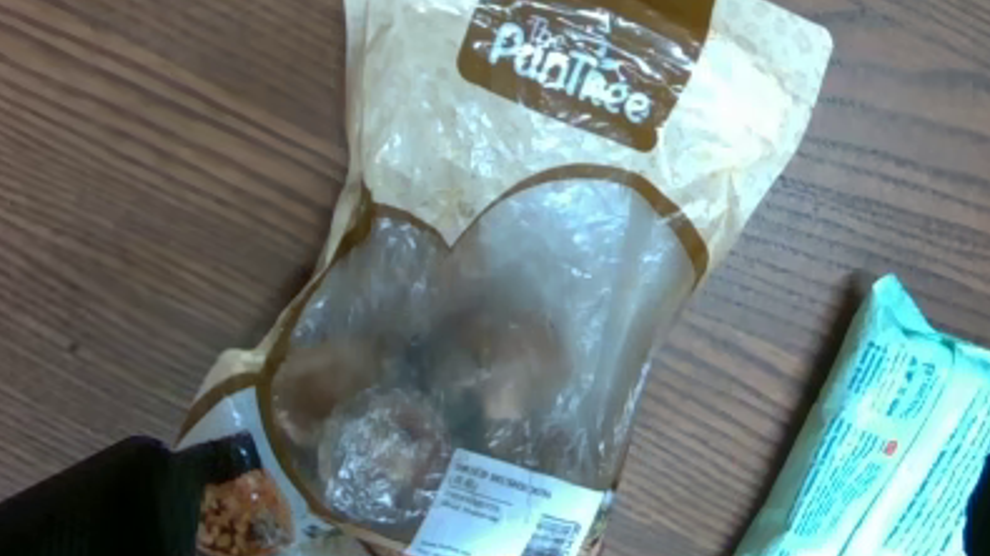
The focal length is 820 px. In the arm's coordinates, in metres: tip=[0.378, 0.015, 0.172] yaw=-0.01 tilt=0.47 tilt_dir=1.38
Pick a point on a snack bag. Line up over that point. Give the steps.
Snack bag: pixel (522, 249)
Where the gripper would land: (524, 316)
Error right in the image ≈ -0.001 m
Error up in the image ≈ 0.020 m
Image right, in the arm's axes = (cos(yaw), sin(yaw)) = (cos(-0.01), sin(-0.01)) = (1.000, -0.010)
Image up, in the arm's axes = (-sin(yaw), cos(yaw)) = (0.010, 1.000)
Move = error right × image right + error up × image up = -0.001 × (1.000, -0.010) + 0.020 × (0.010, 1.000) = (-0.001, 0.020) m
Goal = tip + move = (0.378, 0.015) + (-0.001, 0.020) = (0.377, 0.035) m
Distance to move = √((-0.001)² + 0.020²) = 0.02002 m
Already lined up (within 0.02 m)? 0.02002 ≥ 0.02, so no
